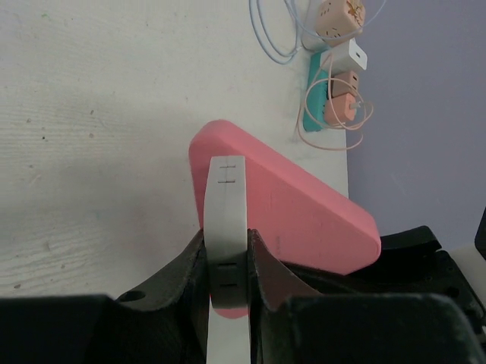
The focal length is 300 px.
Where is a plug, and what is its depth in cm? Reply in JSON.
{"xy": [339, 17], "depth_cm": 44.4}
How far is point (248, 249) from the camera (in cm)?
11.8
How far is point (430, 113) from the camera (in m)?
0.61
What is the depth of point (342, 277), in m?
0.19
